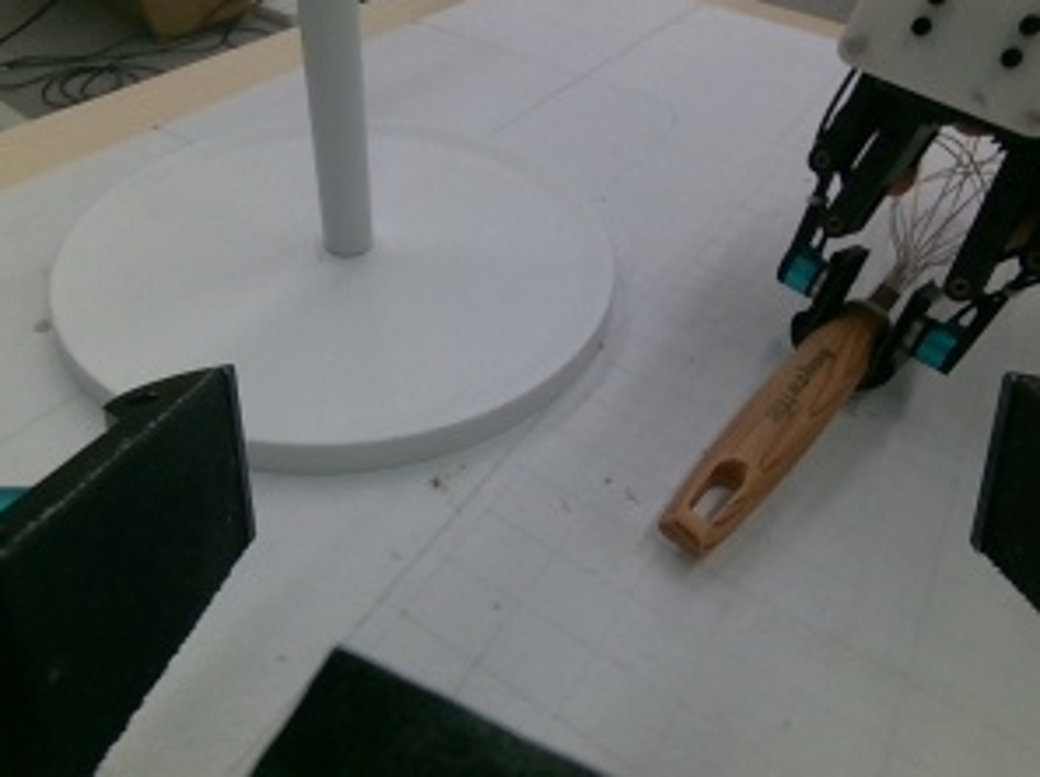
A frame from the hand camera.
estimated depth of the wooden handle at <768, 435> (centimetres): 23.1
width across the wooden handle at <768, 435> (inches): 0.9
